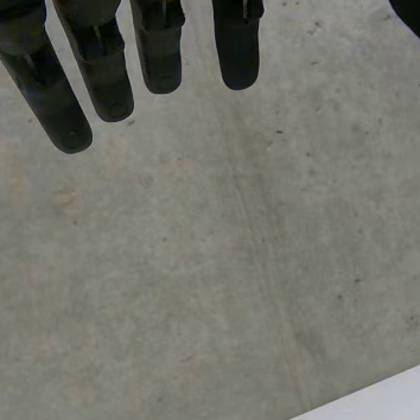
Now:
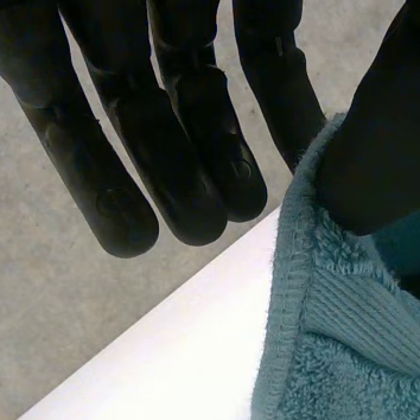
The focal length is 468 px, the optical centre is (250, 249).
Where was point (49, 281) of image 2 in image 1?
[85, 405]
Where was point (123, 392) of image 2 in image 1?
out of view
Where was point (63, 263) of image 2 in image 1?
[105, 391]
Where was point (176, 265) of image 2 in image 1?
out of view
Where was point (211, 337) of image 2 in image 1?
out of view
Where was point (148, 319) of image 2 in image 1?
out of view
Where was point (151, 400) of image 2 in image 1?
out of view
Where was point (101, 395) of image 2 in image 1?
out of view
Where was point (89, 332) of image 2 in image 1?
out of view
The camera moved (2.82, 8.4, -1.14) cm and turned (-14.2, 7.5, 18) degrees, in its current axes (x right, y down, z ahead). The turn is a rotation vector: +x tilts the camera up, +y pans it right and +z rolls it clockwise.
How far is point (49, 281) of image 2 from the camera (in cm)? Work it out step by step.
In image 1: (85, 405)
Lens distortion: small
With the camera's turn undone = (85, 405) rotated by (14.2, -7.5, -18) degrees = (65, 341)
Parallax in y = 341 - 281 = 60 px
Pixels from centre = 341 - 249 = 92 px
Depth = (focal length × move down - pixels from centre × move ahead) / parallax = (468 × 8.4 - 92 × (-1.14)) / 60 = (3931.2 - (-104.88)) / 60 = 4036.08 / 60 = 67.3 cm
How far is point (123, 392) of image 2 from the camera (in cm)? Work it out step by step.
In image 1: out of view, so can't triangulate
Depth by eye ≈ 56.2 cm
